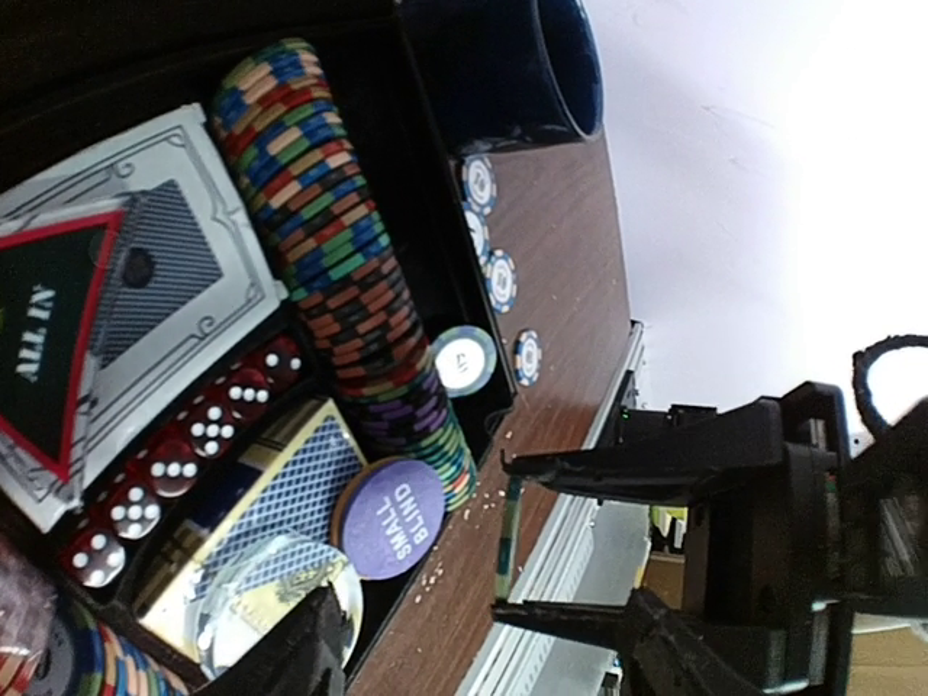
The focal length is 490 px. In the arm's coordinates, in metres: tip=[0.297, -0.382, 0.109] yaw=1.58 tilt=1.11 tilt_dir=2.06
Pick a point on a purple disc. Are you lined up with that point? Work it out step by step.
Purple disc: at (392, 522)
Going straight down, the gripper lands at: (274, 544)
Gap right in the image ≈ 0.045 m
Gap up in the image ≈ -0.003 m
Image right, in the arm's axes = (cos(yaw), sin(yaw)) = (cos(1.58), sin(1.58)) = (-0.009, 1.000)
Image up, in the arm's axes = (-sin(yaw), cos(yaw)) = (-1.000, -0.009)
Move = gap right * image right + gap up * image up = 0.045 * (-0.009, 1.000) + (-0.003) * (-1.000, -0.009) = (0.003, 0.045) m
Target = tip + move = (0.297, -0.382) + (0.003, 0.045) = (0.300, -0.337) m
Length of the move = sqrt(0.003^2 + 0.045^2) = 0.045 m
Lined up (within 0.02 m)? 0.045 >= 0.02, so no
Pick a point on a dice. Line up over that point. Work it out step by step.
Dice: at (94, 554)
Going straight down, the gripper lands at: (274, 544)
Gap right in the image ≈ -0.051 m
Gap up in the image ≈ 0.005 m (as if seen from straight overhead; perspective puts the point's pixel below the landing spot)
Image right, in the arm's axes = (cos(yaw), sin(yaw)) = (cos(1.58), sin(1.58)) = (-0.009, 1.000)
Image up, in the arm's axes = (-sin(yaw), cos(yaw)) = (-1.000, -0.009)
Move = gap right * image right + gap up * image up = -0.051 * (-0.009, 1.000) + 0.005 * (-1.000, -0.009) = (-0.005, -0.051) m
Target = tip + move = (0.297, -0.382) + (-0.005, -0.051) = (0.292, -0.433) m
Length of the move = sqrt((-0.005)^2 + (-0.051)^2) = 0.051 m
Lined up already (within 0.02 m)? 0.051 >= 0.02, so no
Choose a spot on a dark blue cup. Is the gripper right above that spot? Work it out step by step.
Dark blue cup: at (508, 65)
Going straight down, the gripper lands at: (274, 544)
Gap right in the image ≈ 0.065 m
Gap up in the image ≈ 0.164 m
Image right, in the arm's axes = (cos(yaw), sin(yaw)) = (cos(1.58), sin(1.58)) = (-0.009, 1.000)
Image up, in the arm's axes = (-sin(yaw), cos(yaw)) = (-1.000, -0.009)
Move = gap right * image right + gap up * image up = 0.065 * (-0.009, 1.000) + 0.164 * (-1.000, -0.009) = (-0.165, 0.064) m
Target = tip + move = (0.297, -0.382) + (-0.165, 0.064) = (0.132, -0.318) m
Length of the move = sqrt((-0.165)^2 + 0.064^2) = 0.177 m
Lined up (within 0.02 m)? 0.177 >= 0.02, so no
